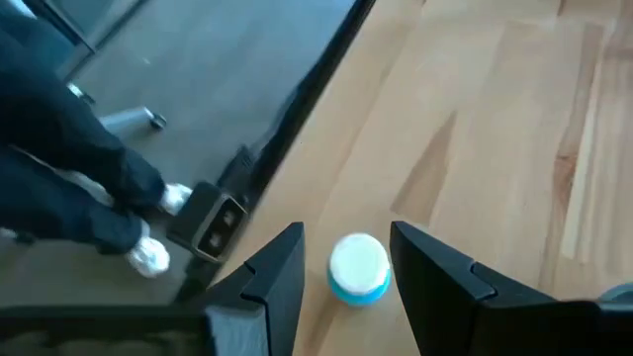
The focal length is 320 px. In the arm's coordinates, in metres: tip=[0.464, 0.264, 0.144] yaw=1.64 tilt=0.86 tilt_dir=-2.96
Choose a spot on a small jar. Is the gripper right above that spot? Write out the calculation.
Small jar: pixel (360, 267)
Spot straight below the gripper: (358, 263)
Error right in the image ≈ 0.001 m
Error up in the image ≈ -0.002 m
Image right, in the arm's axes = (cos(yaw), sin(yaw)) = (cos(1.64), sin(1.64)) = (-0.069, 0.998)
Image up, in the arm's axes = (-sin(yaw), cos(yaw)) = (-0.998, -0.069)
Move = error right × image right + error up × image up = 0.001 × (-0.069, 0.998) + (-0.002) × (-0.998, -0.069) = (0.002, 0.001) m
New position = tip + move = (0.464, 0.264) + (0.002, 0.001) = (0.466, 0.265) m
Length of the move = √(0.002² + 0.001²) = 0.002 m
Lined up (within 0.02 m)? 0.002 < 0.02, so yes
